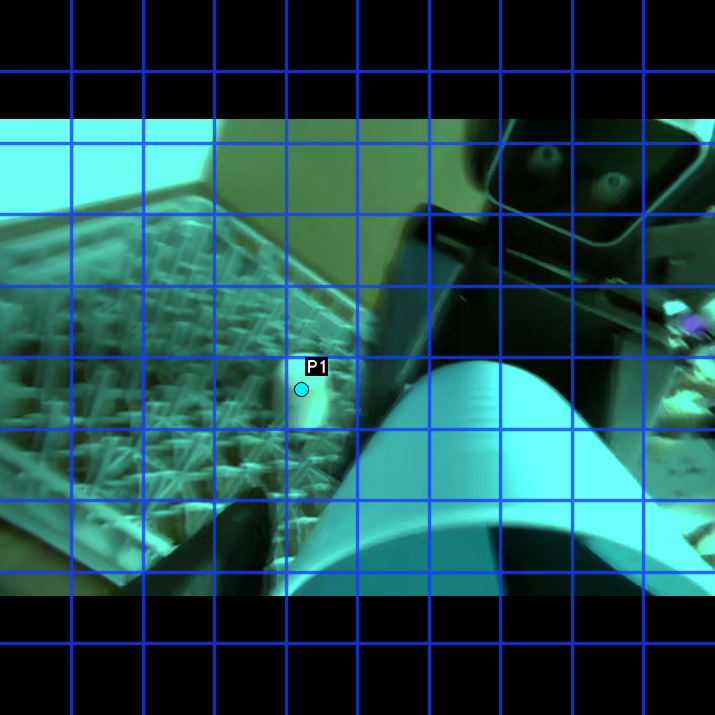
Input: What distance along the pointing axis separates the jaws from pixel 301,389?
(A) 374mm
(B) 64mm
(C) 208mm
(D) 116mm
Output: (A)
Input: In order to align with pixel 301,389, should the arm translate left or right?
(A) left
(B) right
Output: (A)
